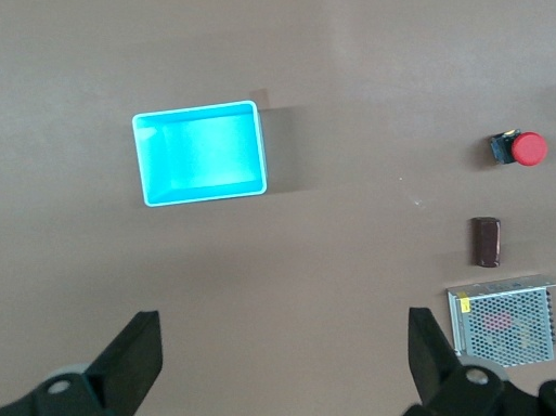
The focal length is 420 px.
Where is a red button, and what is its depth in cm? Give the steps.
Position in the image: (530, 147)
Edge pixels: (512, 148), (546, 148)
Apparent span = 546 - 512 = 34 px
Physical span: about 4.0 cm
Depth = focal length * physical span / apparent span = 420 * 4.0 / 34 = 49.4 cm
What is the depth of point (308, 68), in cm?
54.3
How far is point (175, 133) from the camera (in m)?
0.549
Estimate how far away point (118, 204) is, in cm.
55.8
